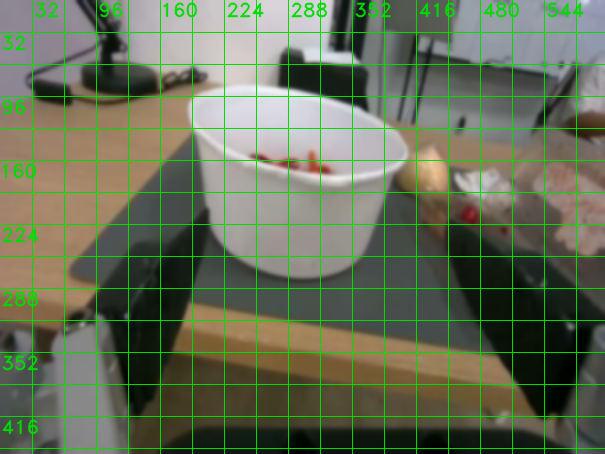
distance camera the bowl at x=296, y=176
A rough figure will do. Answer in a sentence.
It's about 225 mm away.
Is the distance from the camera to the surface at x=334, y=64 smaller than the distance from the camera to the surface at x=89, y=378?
Nope
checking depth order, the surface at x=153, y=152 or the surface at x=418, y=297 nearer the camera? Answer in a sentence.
The surface at x=418, y=297 is the nearer one.
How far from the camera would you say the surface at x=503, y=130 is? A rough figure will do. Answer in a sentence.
That's 3017 mm.
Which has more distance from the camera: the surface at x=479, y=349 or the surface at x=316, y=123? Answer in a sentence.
It would be the surface at x=316, y=123.
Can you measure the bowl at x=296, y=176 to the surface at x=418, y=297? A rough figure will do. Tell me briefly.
Around 163 mm, point to point.
